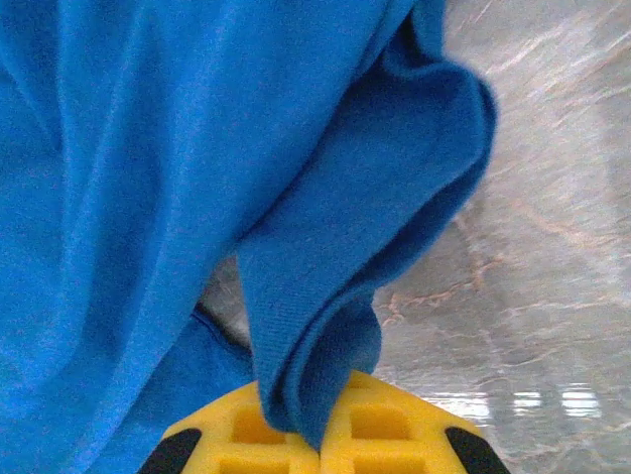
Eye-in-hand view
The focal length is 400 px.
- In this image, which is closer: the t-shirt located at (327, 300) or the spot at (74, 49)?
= t-shirt located at (327, 300)
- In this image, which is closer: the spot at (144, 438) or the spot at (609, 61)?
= spot at (609, 61)
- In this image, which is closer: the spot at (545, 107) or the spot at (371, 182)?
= spot at (371, 182)
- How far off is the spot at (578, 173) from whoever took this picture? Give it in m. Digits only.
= 0.120
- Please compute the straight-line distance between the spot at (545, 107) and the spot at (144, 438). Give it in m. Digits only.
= 0.193
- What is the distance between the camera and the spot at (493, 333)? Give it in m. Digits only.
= 0.135
